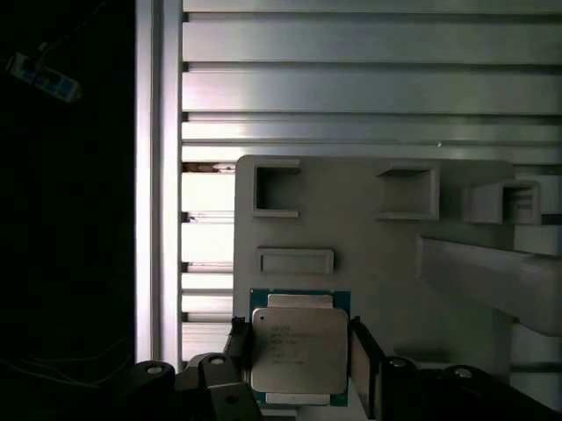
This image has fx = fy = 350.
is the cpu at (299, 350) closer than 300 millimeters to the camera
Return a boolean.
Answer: True
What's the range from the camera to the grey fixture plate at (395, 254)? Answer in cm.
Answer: About 26.7 centimeters.
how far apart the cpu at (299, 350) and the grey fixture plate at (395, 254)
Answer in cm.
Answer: About 14.5 centimeters.
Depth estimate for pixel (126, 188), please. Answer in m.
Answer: About 1.108 meters.
